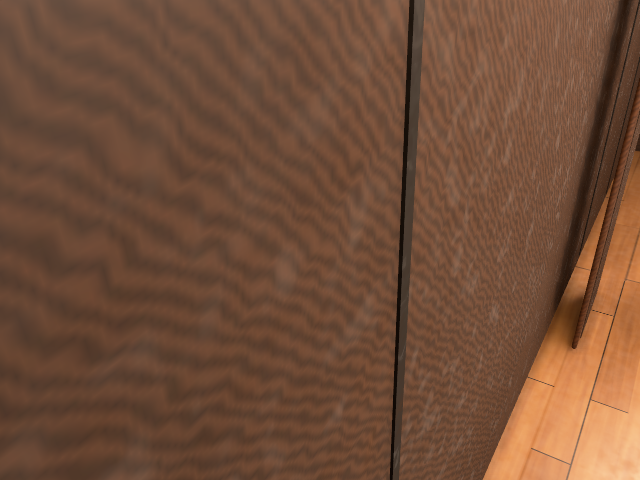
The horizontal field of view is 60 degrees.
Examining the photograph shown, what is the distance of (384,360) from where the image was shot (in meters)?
0.695

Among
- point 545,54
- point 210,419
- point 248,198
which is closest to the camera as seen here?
point 248,198

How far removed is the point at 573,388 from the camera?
213.2 centimetres

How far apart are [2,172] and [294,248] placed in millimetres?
243

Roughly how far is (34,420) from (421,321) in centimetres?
58.8

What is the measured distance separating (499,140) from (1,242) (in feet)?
2.659

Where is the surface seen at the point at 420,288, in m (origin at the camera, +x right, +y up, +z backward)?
(0.135, -0.065, -0.746)

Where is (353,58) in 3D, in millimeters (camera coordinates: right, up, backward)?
(27, 146, -447)

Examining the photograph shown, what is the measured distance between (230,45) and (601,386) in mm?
2239

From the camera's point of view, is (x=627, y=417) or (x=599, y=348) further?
(x=599, y=348)

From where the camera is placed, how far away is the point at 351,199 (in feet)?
1.662

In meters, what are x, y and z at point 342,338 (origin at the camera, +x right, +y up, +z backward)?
(0.023, -0.100, -0.567)

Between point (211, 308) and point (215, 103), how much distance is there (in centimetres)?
13.4

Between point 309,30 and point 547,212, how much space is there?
1.334m

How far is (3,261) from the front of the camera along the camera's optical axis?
24.0 centimetres

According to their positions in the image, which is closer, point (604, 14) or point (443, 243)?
point (443, 243)

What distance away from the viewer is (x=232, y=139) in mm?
347

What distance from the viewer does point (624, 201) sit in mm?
3421

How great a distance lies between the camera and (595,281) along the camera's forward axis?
2.180 metres

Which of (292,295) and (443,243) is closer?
(292,295)

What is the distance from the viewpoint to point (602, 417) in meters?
2.008

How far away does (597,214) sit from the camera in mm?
3262

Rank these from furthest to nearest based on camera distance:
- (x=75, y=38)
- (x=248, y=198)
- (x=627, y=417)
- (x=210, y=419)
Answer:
(x=627, y=417) → (x=210, y=419) → (x=248, y=198) → (x=75, y=38)
